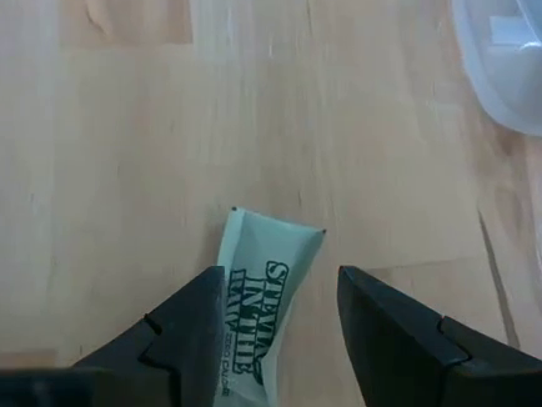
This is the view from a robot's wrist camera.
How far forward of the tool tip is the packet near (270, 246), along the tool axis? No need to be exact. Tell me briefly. 11 mm.
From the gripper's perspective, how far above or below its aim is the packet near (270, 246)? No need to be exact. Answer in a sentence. That's 7 mm up, gripper frame.
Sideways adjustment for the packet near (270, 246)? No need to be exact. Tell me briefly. Maybe 6 mm to the left.
